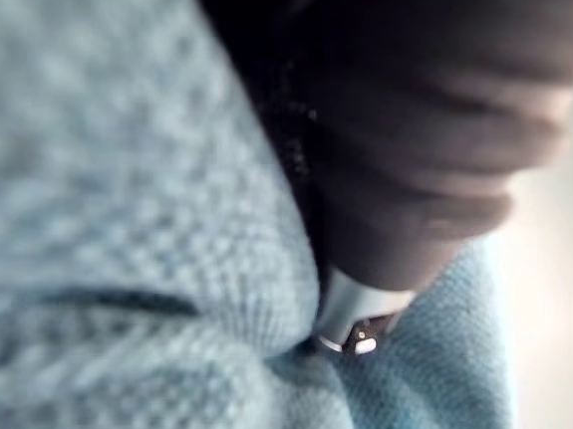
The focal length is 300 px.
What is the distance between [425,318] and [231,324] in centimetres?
6.4

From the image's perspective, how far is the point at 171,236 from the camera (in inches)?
1.81

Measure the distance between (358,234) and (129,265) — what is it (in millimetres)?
41

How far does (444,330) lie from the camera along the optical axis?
93 millimetres

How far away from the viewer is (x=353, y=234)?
0.199ft

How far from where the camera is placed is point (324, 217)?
64 mm

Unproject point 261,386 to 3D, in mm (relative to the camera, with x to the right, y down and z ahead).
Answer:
(-6, 43, 75)

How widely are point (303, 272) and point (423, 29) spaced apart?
5.2 cm

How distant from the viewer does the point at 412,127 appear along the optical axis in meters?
0.044

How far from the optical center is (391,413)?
0.092 meters

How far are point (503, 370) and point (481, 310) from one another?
26 mm

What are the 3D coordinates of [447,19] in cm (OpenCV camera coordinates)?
(1.9, -2.4, 3.6)

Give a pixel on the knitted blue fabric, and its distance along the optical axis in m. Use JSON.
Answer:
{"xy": [114, 171], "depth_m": 0.044}

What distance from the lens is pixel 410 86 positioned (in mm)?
42

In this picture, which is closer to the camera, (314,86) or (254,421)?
(314,86)

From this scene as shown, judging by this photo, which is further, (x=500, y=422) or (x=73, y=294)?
(x=500, y=422)

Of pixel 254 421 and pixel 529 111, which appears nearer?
pixel 529 111

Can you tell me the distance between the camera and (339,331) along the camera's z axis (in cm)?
8.2
